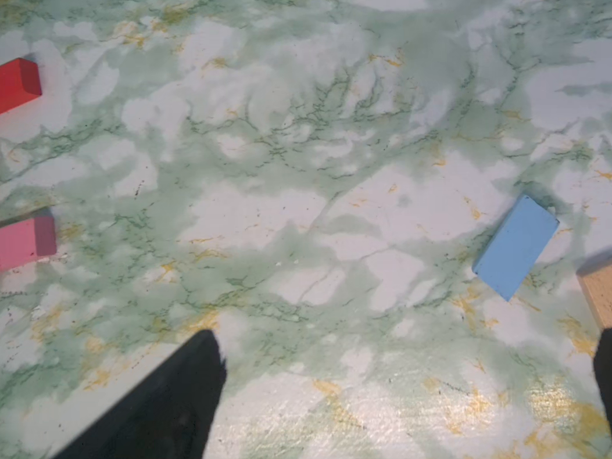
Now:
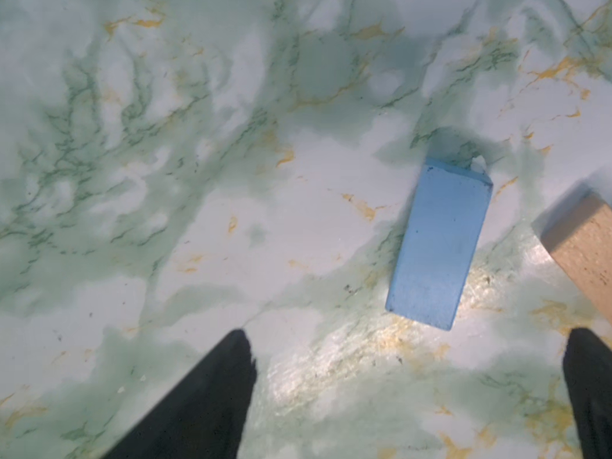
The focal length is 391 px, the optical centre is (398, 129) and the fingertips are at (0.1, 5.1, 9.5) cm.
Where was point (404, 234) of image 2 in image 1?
[493, 235]
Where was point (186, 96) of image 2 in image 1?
[397, 107]
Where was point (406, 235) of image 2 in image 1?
[499, 231]
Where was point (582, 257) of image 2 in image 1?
[601, 287]
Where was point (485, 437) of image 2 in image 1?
[501, 399]
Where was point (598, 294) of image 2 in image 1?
[605, 315]
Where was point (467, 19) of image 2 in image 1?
[568, 128]
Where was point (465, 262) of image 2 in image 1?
[526, 268]
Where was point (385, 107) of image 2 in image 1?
[506, 157]
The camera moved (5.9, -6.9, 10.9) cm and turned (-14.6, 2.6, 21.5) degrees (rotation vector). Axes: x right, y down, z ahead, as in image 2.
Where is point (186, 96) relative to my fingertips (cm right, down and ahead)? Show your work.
Same point in image 1: (397, 107)
Lens distortion: small
Corrected for the turn = (397, 107) rotated by (14.6, -2.6, -21.5) degrees = (352, 11)
Parallax in x = 352 - 186 = 166 px
Pixels from centre = 352 - 398 = -46 px
Depth = (focal length * move right - pixels from centre * move ahead) / parallax = (391 * 5.9 - (-46) * 10.9) / 166 = (2306.9 - (-501.4)) / 166 = 2808.3 / 166 = 16.9 cm
Right of the camera = (x - centre x) * depth / focal length = (186 - 398) * 16.9 / 391 = -9.2 cm
Down from the camera = (y - centre y) * depth / focal length = (96 - 129) * 16.9 / 391 = -1.4 cm
Offset = (right, down, depth) - fingertips = (-9.2, -1.4, 16.9) - (0.1, 5.1, 9.5) = (-9.3, -6.5, 7.4) cm
Between the fingers? no
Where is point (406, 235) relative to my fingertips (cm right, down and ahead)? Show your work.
Same point in image 1: (499, 231)
Lens distortion: small
Corrected for the turn = (499, 231) rotated by (14.6, -2.6, -21.5) degrees = (490, 92)
Parallax in y = 92 - 235 = -143 px
Pixels from centre = 92 - 129 = -37 px
Depth = (focal length * move down - pixels from centre * move ahead) / parallax = (391 * (-6.9) - (-37) * 10.9) / (-143) = (-2697.9 - (-403.3)) / (-143) = -2294.6 / (-143) = 16.0 cm
Right of the camera ~ 0.3 cm
Down from the camera ~ 4.1 cm
Offset = (right, down, depth) - fingertips = (0.3, 4.1, 16.0) - (0.1, 5.1, 9.5) = (0.2, -1.0, 6.5) cm
Between the fingers? no
